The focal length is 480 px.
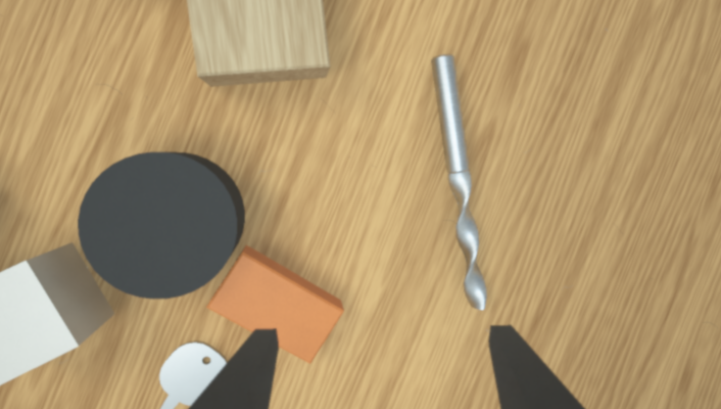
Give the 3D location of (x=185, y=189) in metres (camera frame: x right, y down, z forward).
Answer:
(-0.068, -0.006, 0.189)

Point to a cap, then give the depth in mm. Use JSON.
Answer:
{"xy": [160, 223], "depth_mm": 189}

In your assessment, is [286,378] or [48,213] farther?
[286,378]

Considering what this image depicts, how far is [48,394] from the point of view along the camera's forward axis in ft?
0.724

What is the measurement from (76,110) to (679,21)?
298 millimetres

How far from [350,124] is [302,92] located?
26 mm

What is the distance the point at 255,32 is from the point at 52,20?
90 mm

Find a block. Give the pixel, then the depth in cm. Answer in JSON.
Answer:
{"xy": [255, 13], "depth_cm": 18.5}

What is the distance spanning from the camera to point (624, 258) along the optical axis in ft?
0.826

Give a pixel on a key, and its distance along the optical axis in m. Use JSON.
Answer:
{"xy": [185, 378], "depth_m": 0.225}

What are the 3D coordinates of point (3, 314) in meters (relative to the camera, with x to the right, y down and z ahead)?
(-0.128, 0.039, 0.180)

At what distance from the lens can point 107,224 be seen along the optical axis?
187mm

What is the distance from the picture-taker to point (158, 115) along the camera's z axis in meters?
0.214

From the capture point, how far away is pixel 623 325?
0.256 metres

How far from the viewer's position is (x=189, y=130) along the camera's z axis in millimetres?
216

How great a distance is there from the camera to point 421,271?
0.237 m

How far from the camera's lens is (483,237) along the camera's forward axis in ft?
0.787

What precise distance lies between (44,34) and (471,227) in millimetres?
204
